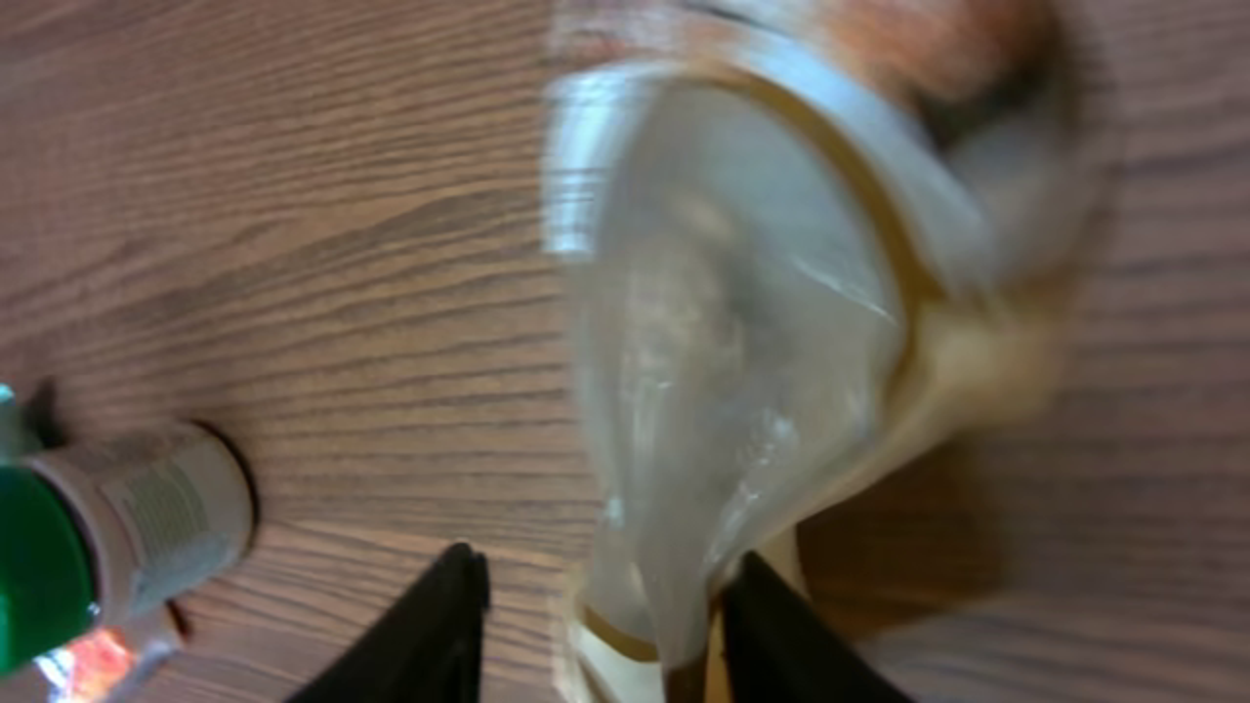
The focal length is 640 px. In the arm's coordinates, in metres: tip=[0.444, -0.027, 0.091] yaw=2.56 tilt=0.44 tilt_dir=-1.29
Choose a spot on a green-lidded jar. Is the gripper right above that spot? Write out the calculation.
Green-lidded jar: at (45, 563)
Going straight down, the gripper lands at: (731, 423)
Error right in the picture ≈ -0.206 m
Error up in the picture ≈ -0.049 m
Picture right, in the arm's axes = (cos(yaw), sin(yaw)) = (cos(2.56), sin(2.56)) = (-0.836, 0.549)
Picture up, in the arm's axes = (-sin(yaw), cos(yaw)) = (-0.549, -0.836)
Move = error right · picture right + error up · picture up = -0.206 · (-0.836, 0.549) + (-0.049) · (-0.549, -0.836) = (0.199, -0.072) m
Goal = tip + move = (0.444, -0.027) + (0.199, -0.072) = (0.643, -0.099) m
Length of the move = √(0.199² + (-0.072)²) = 0.212 m
Lined up (within 0.02 m)? 0.212 ≥ 0.02, so no
